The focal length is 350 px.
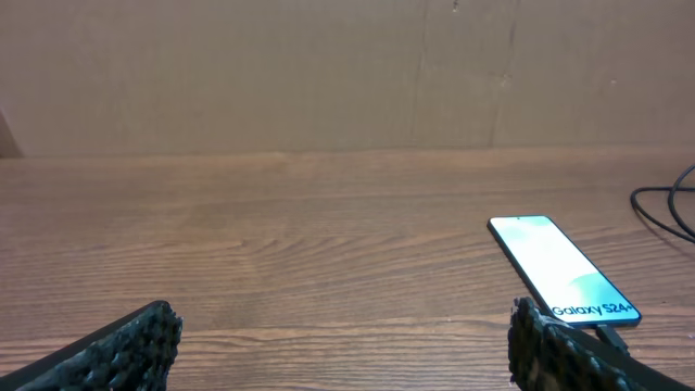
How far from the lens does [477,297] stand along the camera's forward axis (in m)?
0.326

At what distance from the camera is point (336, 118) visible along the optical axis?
23.68 inches

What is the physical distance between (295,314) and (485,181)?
13.79 inches

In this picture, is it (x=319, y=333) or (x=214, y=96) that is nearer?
(x=319, y=333)

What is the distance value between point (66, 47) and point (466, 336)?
0.660m

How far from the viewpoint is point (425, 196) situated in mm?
487

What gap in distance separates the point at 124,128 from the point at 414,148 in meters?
0.496

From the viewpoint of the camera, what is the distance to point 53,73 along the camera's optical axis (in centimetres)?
53.8

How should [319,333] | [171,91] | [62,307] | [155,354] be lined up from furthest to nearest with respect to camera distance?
[171,91] → [62,307] → [319,333] → [155,354]

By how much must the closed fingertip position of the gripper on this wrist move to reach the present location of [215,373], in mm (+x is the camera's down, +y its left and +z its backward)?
(98, 98, -166)

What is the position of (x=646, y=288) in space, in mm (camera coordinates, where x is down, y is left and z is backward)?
(89, -287, -336)

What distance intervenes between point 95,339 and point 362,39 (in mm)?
549

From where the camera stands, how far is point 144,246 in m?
0.394

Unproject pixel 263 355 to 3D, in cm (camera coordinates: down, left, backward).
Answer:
(12.4, 6.6, -27.4)

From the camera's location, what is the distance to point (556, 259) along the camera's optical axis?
359 millimetres

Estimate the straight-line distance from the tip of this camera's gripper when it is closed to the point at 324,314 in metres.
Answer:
0.226

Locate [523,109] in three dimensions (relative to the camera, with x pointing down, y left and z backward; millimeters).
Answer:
(-152, -307, -614)

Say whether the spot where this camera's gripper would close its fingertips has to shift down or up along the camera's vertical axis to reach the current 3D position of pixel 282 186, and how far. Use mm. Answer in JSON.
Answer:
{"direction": "up", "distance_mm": 48}

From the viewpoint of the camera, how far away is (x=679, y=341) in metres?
0.285

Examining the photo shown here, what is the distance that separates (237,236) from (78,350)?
35.2cm

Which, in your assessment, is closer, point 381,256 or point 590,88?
point 381,256

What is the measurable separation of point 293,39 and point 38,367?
21.55 inches

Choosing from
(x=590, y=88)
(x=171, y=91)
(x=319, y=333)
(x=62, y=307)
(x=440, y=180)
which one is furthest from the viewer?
(x=590, y=88)

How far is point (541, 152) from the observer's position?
613mm

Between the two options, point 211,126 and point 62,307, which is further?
point 211,126

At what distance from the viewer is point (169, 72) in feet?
1.796

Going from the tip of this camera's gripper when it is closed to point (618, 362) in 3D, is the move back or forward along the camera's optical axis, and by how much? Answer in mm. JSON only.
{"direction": "back", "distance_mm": 32}
